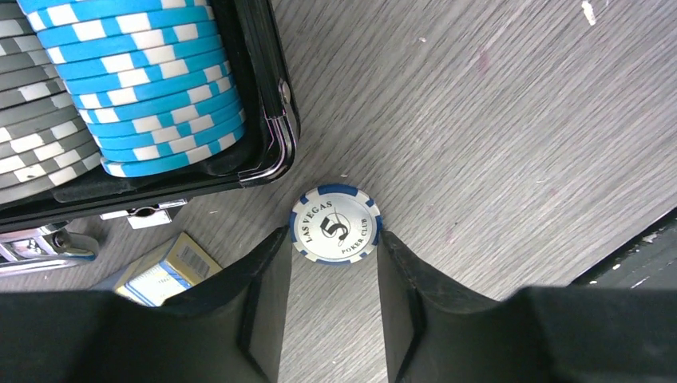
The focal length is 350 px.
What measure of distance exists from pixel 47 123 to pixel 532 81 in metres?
0.149

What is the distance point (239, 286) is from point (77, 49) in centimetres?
6.2

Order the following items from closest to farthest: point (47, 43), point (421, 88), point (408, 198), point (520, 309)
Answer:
point (520, 309), point (47, 43), point (421, 88), point (408, 198)

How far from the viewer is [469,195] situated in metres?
0.144

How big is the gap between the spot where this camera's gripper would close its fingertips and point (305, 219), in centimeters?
1.7

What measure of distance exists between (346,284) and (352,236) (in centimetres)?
3.9

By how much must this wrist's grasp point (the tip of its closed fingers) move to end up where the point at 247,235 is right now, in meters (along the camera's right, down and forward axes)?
(-0.037, 0.001, 0.002)

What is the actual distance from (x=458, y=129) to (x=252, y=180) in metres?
0.079

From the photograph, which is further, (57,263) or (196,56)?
(57,263)

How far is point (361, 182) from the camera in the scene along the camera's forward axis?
140mm

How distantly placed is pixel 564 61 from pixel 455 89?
38 millimetres

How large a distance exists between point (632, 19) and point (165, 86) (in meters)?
0.145

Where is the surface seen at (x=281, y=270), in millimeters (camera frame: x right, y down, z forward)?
(-19, 26, 115)

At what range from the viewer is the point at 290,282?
165 mm

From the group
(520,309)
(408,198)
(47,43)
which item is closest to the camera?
(520,309)

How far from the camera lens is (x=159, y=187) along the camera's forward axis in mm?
101

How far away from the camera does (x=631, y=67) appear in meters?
0.120

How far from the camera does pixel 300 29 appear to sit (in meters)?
0.113

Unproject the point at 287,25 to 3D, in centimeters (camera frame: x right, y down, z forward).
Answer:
(-1.7, -5.5, 11.3)

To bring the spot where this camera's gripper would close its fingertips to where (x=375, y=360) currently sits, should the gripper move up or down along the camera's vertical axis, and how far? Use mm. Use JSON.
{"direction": "down", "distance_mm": 76}

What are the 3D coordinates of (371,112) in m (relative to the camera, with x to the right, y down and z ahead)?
(0.012, -0.029, 0.127)

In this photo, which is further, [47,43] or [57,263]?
[57,263]

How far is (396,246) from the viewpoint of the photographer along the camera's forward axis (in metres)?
0.117

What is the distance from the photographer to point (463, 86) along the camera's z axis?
12.3 cm

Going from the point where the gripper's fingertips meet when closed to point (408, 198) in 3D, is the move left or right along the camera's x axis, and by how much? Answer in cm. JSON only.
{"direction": "right", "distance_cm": 3.2}

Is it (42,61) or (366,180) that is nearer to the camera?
(42,61)

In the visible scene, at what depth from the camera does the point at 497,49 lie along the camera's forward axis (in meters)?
0.117
